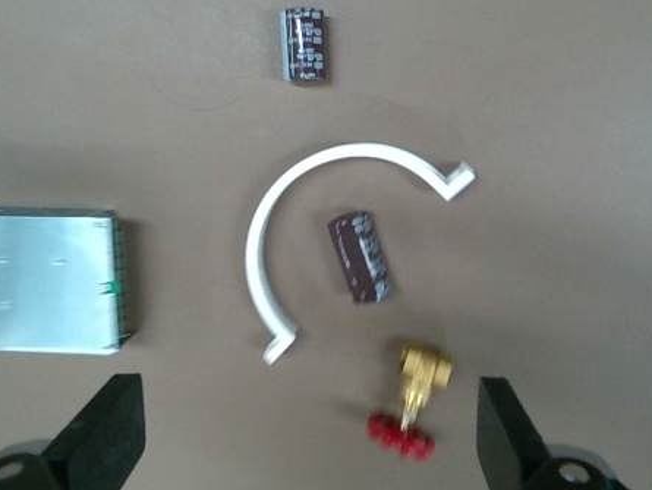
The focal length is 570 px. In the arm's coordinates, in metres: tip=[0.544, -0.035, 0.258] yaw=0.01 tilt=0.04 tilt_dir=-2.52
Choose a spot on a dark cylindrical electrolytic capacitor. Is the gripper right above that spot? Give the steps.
Dark cylindrical electrolytic capacitor: at (356, 241)
Spot straight below the gripper: (342, 244)
Gap right in the picture ≈ 0.010 m
Gap up in the picture ≈ 0.002 m
Picture right, in the arm's axes = (cos(yaw), sin(yaw)) = (cos(0.01), sin(0.01)) = (1.000, 0.010)
Picture up, in the arm's axes = (-sin(yaw), cos(yaw)) = (-0.010, 1.000)
Move = gap right * picture right + gap up * picture up = 0.010 * (1.000, 0.010) + 0.002 * (-0.010, 1.000) = (0.010, 0.002) m
New position = tip + move = (0.544, -0.035) + (0.010, 0.002) = (0.554, -0.033) m
Distance to move = sqrt(0.010^2 + 0.002^2) = 0.010 m
Lined up (within 0.02 m)? 0.010 < 0.02, so yes
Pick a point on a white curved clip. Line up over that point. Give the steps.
White curved clip: at (450, 185)
Spot straight below the gripper: (342, 244)
Gap right in the picture ≈ 0.075 m
Gap up in the picture ≈ 0.040 m
Picture right, in the arm's axes = (cos(yaw), sin(yaw)) = (cos(0.01), sin(0.01)) = (1.000, 0.010)
Picture up, in the arm's axes = (-sin(yaw), cos(yaw)) = (-0.010, 1.000)
Move = gap right * picture right + gap up * picture up = 0.075 * (1.000, 0.010) + 0.040 * (-0.010, 1.000) = (0.075, 0.041) m
New position = tip + move = (0.544, -0.035) + (0.075, 0.041) = (0.619, 0.006) m
Distance to move = sqrt(0.075^2 + 0.041^2) = 0.085 m
Lined up to begin with (within 0.02 m)? 0.085 >= 0.02, so no
